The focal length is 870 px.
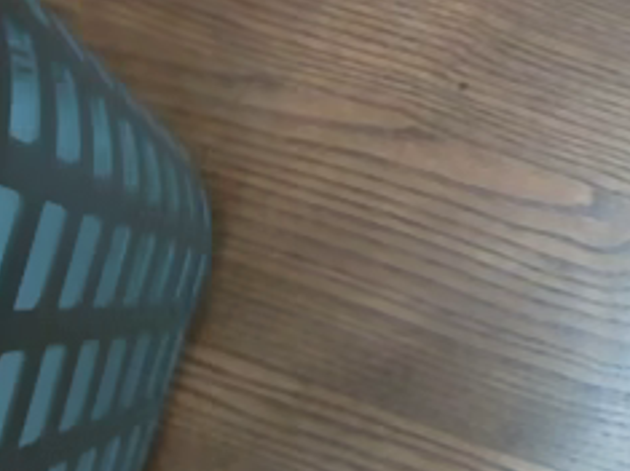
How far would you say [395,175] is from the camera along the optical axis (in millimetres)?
393

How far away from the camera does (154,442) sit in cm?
40.3

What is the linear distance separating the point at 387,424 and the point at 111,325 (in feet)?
0.487

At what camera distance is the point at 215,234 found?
40.7 cm

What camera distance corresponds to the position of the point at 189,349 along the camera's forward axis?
0.405 m

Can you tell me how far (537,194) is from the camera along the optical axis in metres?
0.378

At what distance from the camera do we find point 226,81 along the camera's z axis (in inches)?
16.32

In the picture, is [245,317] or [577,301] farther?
[245,317]

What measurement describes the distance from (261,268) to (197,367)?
0.174 ft

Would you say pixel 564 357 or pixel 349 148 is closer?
pixel 564 357

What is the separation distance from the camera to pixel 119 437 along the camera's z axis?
0.324m

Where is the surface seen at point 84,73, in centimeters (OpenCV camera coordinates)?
(-5.7, -4.1, 23.9)

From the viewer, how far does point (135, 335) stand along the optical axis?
0.306 m

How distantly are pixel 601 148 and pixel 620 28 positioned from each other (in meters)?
0.055

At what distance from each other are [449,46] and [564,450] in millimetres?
187

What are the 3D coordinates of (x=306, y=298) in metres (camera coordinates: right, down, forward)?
(-0.003, 0.028, 0.395)

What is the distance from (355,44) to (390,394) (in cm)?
15.8

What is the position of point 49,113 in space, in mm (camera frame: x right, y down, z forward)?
(-58, -27, 211)

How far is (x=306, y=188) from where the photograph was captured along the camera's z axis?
401mm

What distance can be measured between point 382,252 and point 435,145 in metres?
0.053

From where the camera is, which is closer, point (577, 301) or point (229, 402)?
point (577, 301)
